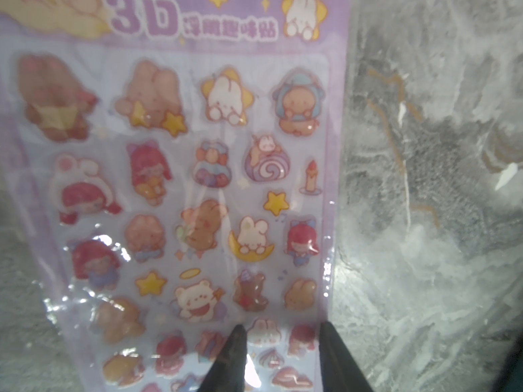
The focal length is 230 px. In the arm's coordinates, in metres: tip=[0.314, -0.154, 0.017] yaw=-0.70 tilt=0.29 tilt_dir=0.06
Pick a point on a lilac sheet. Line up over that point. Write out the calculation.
Lilac sheet: pixel (190, 174)
Going straight down, the gripper lands at: (281, 327)
Offset right in the image ~ -0.030 m
Offset up in the image ~ 0.064 m
Image right, in the arm's axes = (cos(yaw), sin(yaw)) = (cos(-0.70), sin(-0.70)) = (0.765, -0.644)
Image up, in the arm's axes = (-sin(yaw), cos(yaw)) = (0.644, 0.765)
Move = offset right * image right + offset up * image up = -0.030 * (0.765, -0.644) + 0.064 * (0.644, 0.765) = (0.018, 0.068) m
Target = tip + move = (0.314, -0.154) + (0.018, 0.068) = (0.332, -0.086) m
Length of the move = sqrt(0.018**2 + 0.068**2) = 0.070 m
Lined up before the move (within 0.02 m)? 0.070 >= 0.02, so no
